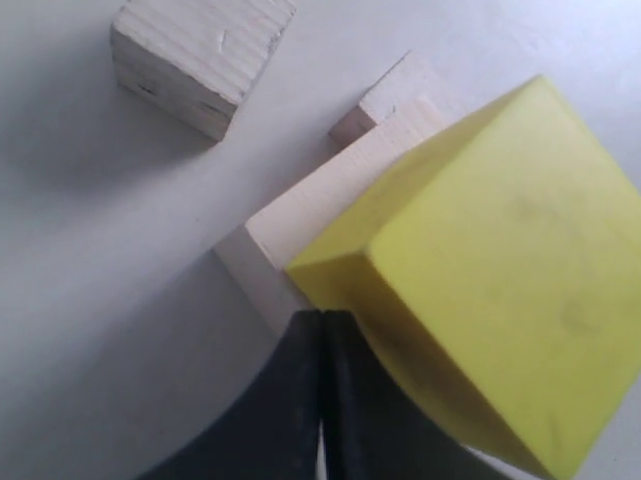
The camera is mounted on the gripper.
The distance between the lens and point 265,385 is 0.085 meters.
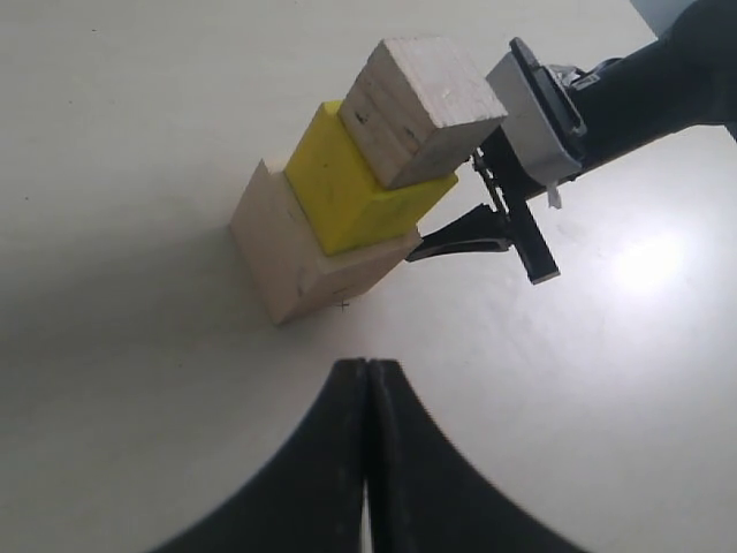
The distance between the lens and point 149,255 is 0.356 meters.
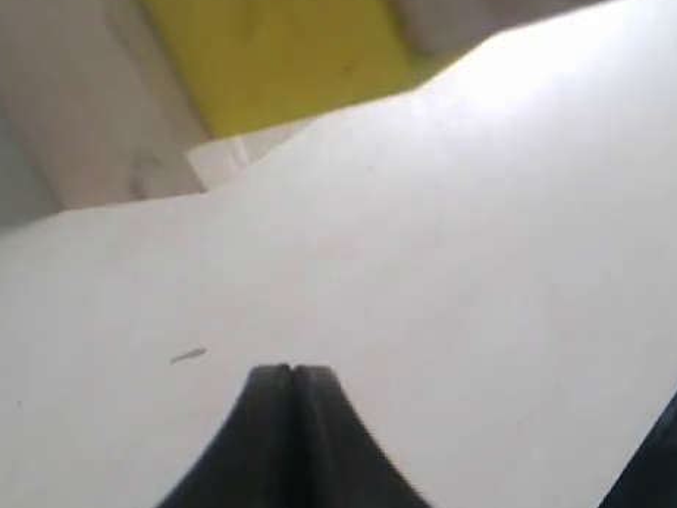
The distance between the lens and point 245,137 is 0.165 meters.
